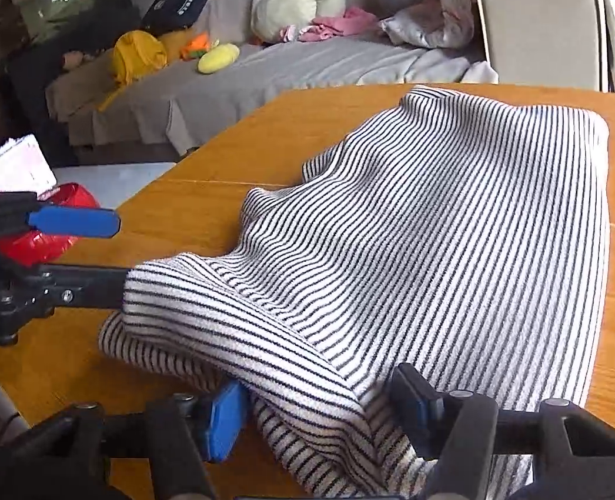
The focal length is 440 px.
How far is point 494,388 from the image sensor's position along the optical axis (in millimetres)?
146

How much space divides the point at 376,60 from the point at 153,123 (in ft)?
3.18

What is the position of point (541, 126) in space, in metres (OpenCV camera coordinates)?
(0.155, -0.084, 0.255)

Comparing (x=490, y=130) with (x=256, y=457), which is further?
(x=490, y=130)

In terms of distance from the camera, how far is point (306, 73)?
3.557 feet

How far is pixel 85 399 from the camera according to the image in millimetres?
225

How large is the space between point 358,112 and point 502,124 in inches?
9.15

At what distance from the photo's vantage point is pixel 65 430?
76 mm

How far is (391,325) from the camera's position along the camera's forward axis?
0.576ft

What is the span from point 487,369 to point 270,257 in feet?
0.39

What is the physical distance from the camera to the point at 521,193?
0.22 m

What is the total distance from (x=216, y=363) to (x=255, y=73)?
4.084 ft

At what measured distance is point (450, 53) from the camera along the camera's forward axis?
860mm

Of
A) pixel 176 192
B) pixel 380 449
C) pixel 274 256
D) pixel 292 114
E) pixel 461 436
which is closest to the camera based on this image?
pixel 461 436

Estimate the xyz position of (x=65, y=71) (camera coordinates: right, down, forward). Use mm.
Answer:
(-1426, -1067, 2155)

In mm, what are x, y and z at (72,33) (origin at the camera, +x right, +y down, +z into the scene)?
(-1448, -1344, 2184)

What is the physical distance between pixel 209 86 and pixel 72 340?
1247 millimetres

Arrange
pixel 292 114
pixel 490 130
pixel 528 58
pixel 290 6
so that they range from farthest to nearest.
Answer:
pixel 290 6 > pixel 528 58 > pixel 292 114 > pixel 490 130

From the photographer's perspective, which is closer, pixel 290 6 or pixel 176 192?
pixel 176 192

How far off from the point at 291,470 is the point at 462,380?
0.235 ft

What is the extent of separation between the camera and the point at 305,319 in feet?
0.59

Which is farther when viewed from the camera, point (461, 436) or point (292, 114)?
point (292, 114)

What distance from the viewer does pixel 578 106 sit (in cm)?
36.5
